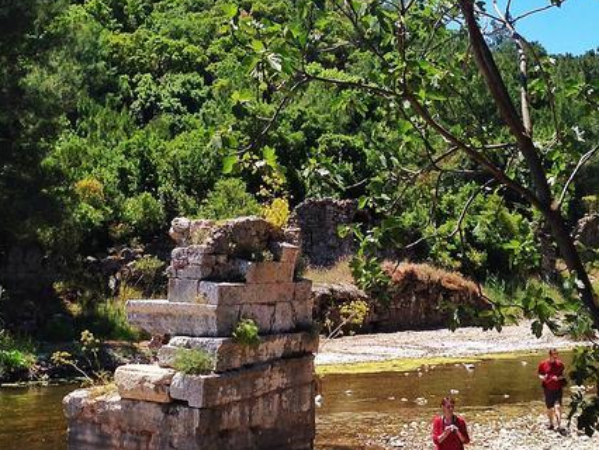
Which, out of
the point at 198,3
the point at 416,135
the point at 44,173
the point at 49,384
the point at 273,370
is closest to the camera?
the point at 416,135

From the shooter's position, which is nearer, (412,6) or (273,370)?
(412,6)

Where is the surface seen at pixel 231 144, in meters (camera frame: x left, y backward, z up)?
(0.41, -5.87, 0.48)

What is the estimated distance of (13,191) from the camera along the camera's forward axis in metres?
24.8

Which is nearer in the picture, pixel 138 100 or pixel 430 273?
pixel 430 273

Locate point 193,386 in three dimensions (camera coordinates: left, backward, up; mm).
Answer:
(1210, -11481, -1814)

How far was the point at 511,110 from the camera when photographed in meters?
6.12

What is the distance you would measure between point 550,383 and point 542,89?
881 centimetres

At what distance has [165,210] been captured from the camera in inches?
1249

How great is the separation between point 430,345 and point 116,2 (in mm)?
34690

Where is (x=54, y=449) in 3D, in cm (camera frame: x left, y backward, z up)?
(341, -1405, -309)

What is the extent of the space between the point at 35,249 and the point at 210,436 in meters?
17.2

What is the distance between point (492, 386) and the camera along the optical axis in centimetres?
2029

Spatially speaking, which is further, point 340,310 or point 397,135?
point 340,310

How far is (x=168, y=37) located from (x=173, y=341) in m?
38.8

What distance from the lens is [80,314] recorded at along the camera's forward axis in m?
25.9

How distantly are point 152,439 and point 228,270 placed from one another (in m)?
2.17

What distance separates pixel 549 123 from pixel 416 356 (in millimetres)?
17882

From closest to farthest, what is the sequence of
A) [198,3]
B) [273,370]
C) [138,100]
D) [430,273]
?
[273,370] → [430,273] → [138,100] → [198,3]

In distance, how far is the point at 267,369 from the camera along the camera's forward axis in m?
12.5

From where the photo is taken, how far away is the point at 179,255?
12429 mm

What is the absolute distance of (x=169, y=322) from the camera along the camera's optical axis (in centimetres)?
1236

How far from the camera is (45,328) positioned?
24.9 metres
